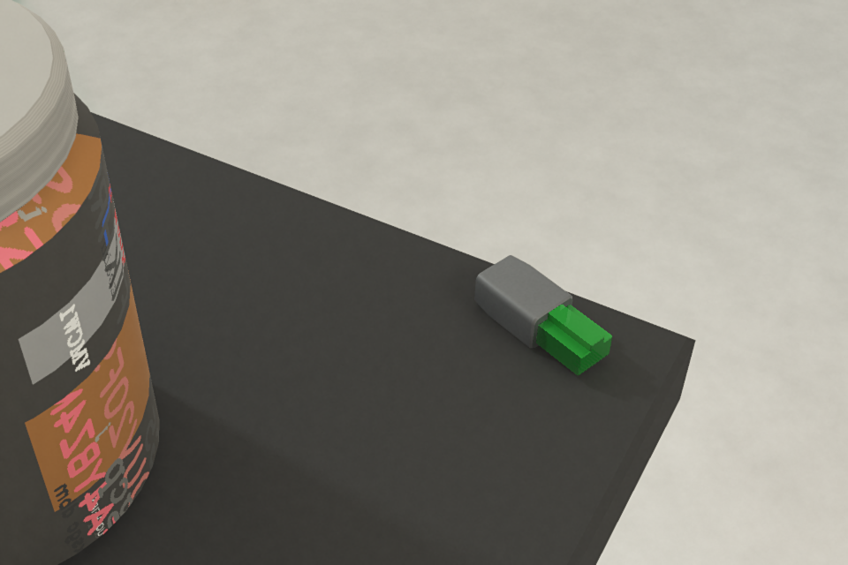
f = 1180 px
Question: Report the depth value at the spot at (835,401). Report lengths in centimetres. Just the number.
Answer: 135.3

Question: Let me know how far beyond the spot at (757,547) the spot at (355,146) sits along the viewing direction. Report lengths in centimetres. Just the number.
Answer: 47.3

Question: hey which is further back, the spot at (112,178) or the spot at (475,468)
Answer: spot at (112,178)

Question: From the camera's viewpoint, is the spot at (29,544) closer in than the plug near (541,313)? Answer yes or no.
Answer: yes

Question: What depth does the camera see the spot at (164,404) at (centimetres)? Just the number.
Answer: 28.7

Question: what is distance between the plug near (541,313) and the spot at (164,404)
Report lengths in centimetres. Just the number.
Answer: 9.6

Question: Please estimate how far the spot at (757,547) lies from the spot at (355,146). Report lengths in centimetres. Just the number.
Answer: 79.7

